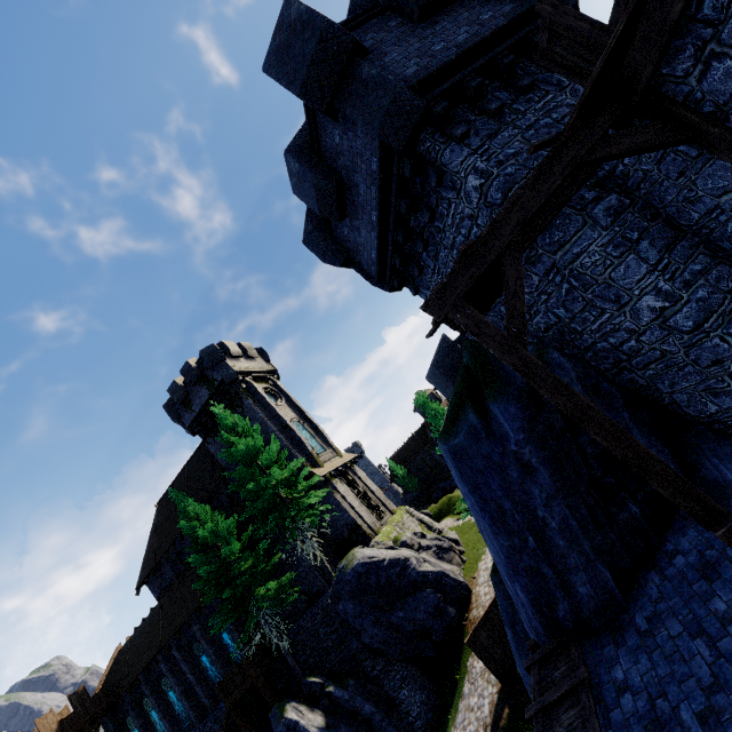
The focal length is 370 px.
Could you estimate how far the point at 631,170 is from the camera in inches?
228

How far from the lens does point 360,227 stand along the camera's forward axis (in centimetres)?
1014

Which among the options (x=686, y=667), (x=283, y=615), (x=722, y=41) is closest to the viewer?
(x=722, y=41)

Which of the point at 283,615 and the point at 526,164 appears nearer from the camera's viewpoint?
the point at 526,164

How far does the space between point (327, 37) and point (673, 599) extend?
1067 cm

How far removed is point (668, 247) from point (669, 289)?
2.72 ft

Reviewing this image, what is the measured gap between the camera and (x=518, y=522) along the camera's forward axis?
6266mm

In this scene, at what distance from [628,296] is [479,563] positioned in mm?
21512

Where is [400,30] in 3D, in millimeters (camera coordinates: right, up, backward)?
(715, 6882, -7504)

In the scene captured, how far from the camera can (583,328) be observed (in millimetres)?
7262

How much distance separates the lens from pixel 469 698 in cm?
1630

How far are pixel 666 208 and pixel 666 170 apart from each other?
3.09ft

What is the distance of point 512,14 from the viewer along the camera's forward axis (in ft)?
25.1

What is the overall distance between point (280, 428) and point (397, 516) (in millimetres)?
11690

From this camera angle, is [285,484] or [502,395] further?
[285,484]

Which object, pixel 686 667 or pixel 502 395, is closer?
pixel 686 667

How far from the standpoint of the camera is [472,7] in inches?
306

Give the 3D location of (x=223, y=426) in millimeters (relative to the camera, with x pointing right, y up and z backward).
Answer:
(-8991, -3791, -23109)

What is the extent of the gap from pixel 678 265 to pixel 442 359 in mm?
7052

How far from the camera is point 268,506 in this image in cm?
2189

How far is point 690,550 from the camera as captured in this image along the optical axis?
5312mm

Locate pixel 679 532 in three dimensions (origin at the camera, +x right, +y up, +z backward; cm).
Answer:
(495, -262, -577)

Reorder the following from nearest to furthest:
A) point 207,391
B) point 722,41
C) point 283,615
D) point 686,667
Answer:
1. point 722,41
2. point 686,667
3. point 283,615
4. point 207,391
